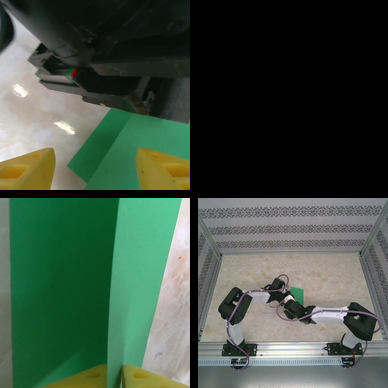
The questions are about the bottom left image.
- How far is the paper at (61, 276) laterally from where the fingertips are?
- 0.9 in left
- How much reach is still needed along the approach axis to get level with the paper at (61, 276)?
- 0.4 in
